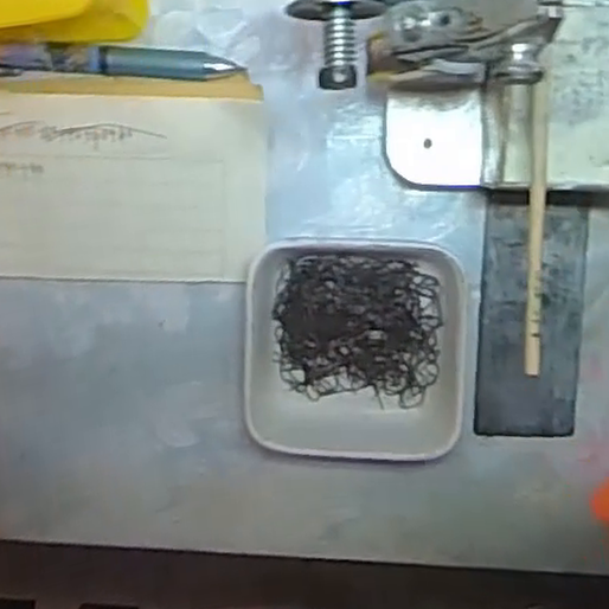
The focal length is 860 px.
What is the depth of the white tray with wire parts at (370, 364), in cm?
32.6
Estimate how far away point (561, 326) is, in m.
0.327
